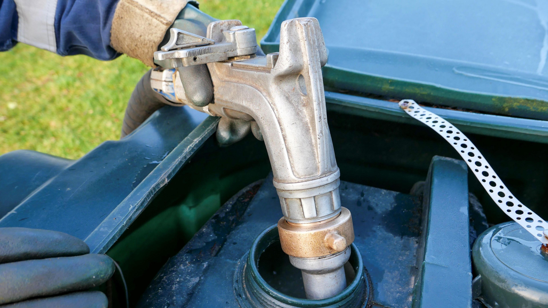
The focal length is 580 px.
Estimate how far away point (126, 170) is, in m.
0.51
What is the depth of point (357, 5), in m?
0.60
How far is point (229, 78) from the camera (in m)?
0.46
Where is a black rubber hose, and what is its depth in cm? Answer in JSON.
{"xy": [141, 105], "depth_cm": 62.5}
